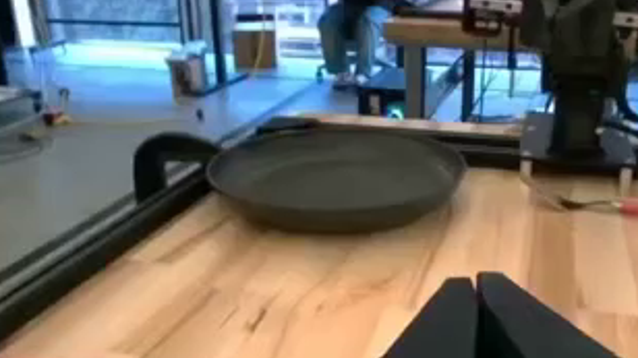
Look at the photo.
The spot at (465,104) or the spot at (54,179), farther from camera?
Options: the spot at (54,179) | the spot at (465,104)
the spot at (54,179)
Tell me: the spot at (367,265) or the spot at (48,191), which is nearer the camera?
Options: the spot at (48,191) | the spot at (367,265)
the spot at (367,265)
Which is the more faraway one, the spot at (494,87) or the spot at (628,261)?
Options: the spot at (494,87) | the spot at (628,261)
the spot at (494,87)
Compute the depth of the spot at (632,276) in camera coordinates.
Options: 1.07 meters | 0.72 meters | 0.49 meters
0.49 meters
